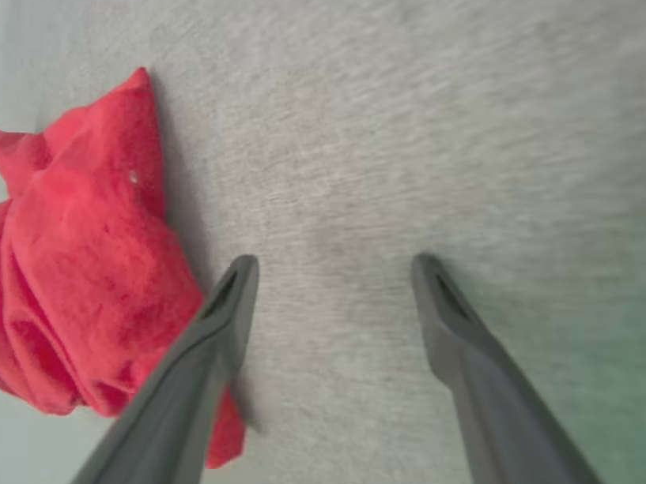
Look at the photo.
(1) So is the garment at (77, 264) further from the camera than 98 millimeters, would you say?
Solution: yes
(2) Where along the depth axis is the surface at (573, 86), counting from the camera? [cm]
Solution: 7.8 centimeters
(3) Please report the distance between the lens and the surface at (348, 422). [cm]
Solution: 13.0 centimeters
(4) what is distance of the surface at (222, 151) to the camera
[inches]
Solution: 5.8 inches
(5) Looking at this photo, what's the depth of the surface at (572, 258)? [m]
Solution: 0.084 meters
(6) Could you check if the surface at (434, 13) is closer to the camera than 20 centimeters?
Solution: yes
